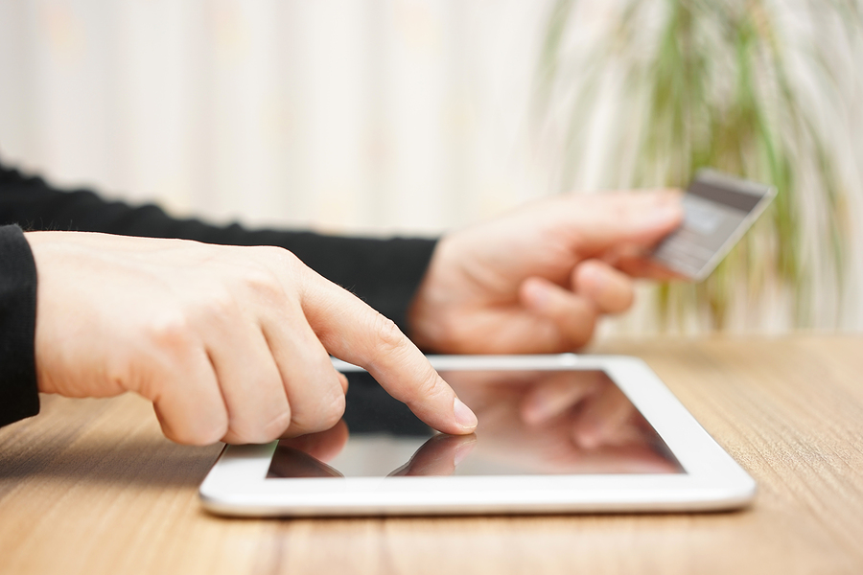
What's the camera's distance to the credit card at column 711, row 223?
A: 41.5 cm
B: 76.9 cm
A: 41.5 cm
